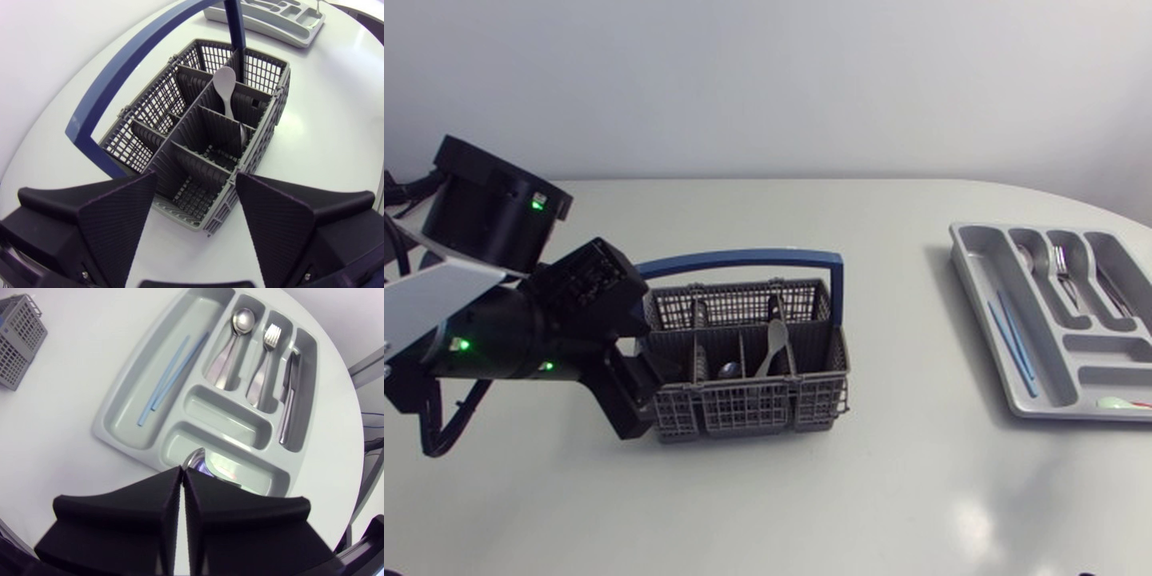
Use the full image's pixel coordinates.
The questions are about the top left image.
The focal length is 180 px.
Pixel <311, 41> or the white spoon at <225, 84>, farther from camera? pixel <311, 41>
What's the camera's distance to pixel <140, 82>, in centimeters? 40.5
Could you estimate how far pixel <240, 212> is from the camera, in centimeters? 23.8
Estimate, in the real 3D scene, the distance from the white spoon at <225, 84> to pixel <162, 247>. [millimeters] 242
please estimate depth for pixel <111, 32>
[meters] 0.553
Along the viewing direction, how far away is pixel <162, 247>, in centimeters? 23.7
